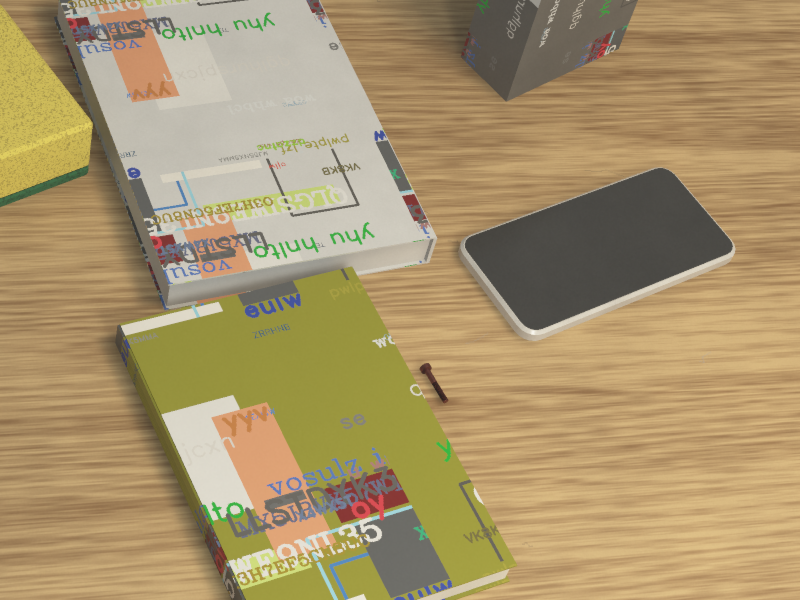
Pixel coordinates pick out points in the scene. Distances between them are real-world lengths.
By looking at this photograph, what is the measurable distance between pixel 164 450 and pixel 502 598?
169mm

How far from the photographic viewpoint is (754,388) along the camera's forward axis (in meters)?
0.932

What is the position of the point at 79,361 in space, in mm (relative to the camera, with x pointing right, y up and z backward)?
(-152, -29, -860)

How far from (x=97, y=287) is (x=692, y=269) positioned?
1.025 ft

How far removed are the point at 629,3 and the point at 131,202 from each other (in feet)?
1.040

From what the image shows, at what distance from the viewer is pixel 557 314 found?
3.038 feet

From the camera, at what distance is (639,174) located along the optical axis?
100.1 cm

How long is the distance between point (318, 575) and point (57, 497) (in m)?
0.123

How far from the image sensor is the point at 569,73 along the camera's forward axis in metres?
1.053

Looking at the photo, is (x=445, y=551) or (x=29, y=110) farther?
(x=29, y=110)

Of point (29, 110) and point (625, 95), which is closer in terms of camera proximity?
point (29, 110)

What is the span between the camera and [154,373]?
84.6 centimetres

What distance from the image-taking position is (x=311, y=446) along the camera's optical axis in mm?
838

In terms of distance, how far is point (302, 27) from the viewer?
3.288 feet

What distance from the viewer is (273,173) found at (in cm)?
93.1

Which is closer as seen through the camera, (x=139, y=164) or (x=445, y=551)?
(x=445, y=551)

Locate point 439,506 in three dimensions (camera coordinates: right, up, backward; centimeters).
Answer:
(1.8, -9.4, -83.1)
